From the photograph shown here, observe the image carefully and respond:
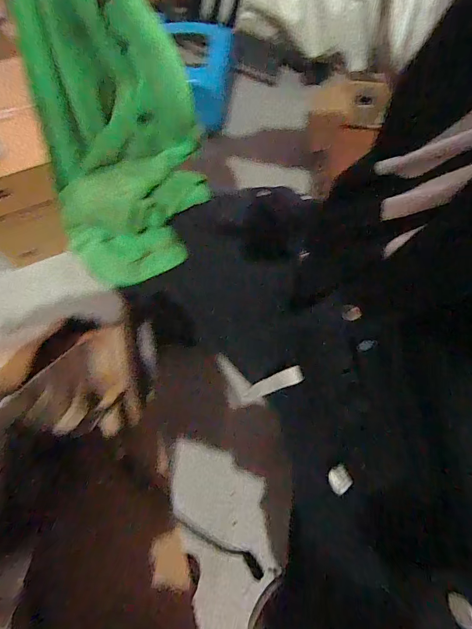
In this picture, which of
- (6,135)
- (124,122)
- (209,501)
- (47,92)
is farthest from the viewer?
(209,501)

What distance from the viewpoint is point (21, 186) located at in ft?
2.10

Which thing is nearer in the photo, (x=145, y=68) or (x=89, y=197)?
(x=145, y=68)

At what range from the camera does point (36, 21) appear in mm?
253

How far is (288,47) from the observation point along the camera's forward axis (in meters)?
0.30

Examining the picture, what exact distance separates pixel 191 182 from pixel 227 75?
11.7cm

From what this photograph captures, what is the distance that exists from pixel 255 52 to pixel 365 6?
99 millimetres

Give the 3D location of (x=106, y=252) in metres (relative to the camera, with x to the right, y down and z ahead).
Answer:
(-0.144, -0.070, 0.367)

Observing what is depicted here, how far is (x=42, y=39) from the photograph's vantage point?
0.871ft

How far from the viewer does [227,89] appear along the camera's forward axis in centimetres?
32.8

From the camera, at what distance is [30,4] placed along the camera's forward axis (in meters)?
0.24

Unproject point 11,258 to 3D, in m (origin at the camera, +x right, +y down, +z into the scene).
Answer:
(-0.579, -0.145, 0.843)

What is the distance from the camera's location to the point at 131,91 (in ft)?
1.05

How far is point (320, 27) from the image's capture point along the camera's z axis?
11.12 inches

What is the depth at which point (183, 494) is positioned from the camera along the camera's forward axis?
74.5 centimetres

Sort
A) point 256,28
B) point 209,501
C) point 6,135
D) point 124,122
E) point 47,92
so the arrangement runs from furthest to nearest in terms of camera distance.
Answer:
point 209,501 > point 6,135 > point 124,122 > point 47,92 > point 256,28

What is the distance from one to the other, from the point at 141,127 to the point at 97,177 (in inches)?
2.96

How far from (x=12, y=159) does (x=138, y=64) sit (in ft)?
1.50

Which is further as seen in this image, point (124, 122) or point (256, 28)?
point (124, 122)

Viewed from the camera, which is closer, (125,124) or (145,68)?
(145,68)

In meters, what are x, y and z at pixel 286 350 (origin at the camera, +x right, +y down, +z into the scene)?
(0.058, 0.040, 0.438)

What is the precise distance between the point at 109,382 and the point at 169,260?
0.15 meters

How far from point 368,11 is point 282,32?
2.92 inches
